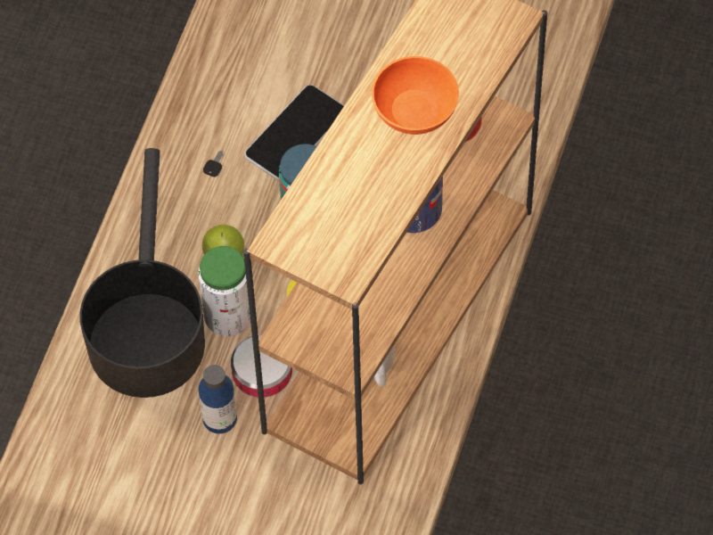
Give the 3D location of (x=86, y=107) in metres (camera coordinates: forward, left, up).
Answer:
(5.251, 0.499, 0.296)

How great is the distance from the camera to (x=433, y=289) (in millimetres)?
4011

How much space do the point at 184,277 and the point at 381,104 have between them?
0.518m

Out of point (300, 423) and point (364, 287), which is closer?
point (364, 287)

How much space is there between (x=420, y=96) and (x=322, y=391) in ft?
1.793

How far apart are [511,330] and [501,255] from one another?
0.976 meters

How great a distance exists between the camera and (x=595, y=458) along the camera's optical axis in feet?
16.054

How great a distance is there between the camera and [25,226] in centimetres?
513.1

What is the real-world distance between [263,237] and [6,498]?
0.646 m

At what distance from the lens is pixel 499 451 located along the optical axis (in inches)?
193.01

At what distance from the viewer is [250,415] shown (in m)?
3.938

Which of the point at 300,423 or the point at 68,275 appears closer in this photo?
the point at 300,423

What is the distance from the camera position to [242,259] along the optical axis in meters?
3.886

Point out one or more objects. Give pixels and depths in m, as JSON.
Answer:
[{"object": "bottle", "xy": [217, 400], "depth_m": 3.839}, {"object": "jar", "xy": [224, 291], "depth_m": 3.881}]

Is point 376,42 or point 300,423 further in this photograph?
point 376,42

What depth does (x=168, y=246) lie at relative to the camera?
4.069 m

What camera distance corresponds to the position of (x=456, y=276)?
402.1 centimetres

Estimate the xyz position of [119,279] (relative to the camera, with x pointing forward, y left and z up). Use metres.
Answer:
(3.976, 0.332, -0.017)
